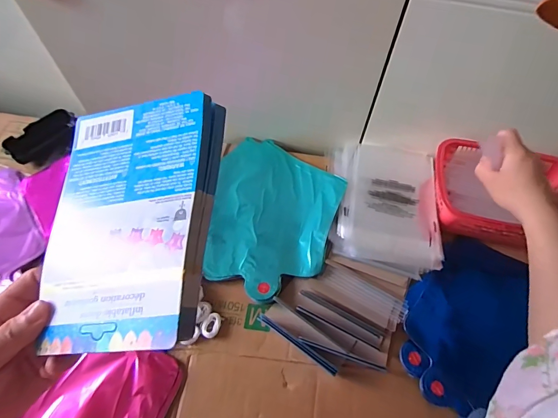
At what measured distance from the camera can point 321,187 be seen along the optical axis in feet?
1.847

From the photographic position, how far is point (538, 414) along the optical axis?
28.8 centimetres

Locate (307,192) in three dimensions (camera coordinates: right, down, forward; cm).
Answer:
(4.5, -2.5, 56.3)

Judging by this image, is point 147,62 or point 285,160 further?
point 285,160

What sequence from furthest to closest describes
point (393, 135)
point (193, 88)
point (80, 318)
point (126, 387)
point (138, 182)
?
point (393, 135), point (193, 88), point (126, 387), point (138, 182), point (80, 318)

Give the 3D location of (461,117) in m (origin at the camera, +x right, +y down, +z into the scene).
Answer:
(0.332, -0.168, 0.651)

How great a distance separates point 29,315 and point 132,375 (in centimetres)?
22.9

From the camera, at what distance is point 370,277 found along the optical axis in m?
0.493

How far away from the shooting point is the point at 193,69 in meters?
0.582

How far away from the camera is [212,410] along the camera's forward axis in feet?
1.408

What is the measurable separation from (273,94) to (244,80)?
56mm

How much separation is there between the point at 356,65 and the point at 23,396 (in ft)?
2.090

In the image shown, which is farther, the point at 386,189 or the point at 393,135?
the point at 393,135

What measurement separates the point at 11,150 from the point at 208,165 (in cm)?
48.5

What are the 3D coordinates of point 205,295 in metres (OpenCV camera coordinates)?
(-0.099, 0.118, 0.492)

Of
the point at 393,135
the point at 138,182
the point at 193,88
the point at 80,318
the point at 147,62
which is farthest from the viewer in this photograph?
the point at 393,135

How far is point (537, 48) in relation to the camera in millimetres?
562

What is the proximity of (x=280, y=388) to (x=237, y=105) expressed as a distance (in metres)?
0.450

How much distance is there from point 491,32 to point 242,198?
481 mm

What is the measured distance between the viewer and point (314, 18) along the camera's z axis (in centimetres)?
63.5

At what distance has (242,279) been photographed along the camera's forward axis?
0.500 metres

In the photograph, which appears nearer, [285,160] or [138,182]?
[138,182]

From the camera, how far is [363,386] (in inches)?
17.37
